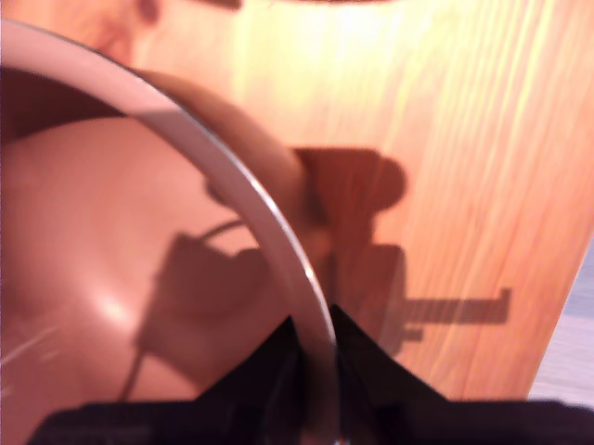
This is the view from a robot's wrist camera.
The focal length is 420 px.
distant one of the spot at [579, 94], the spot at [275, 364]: spot at [579, 94]
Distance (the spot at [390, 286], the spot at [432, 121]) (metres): 0.088
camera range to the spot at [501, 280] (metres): 0.217
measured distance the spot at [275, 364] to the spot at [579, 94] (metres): 0.184
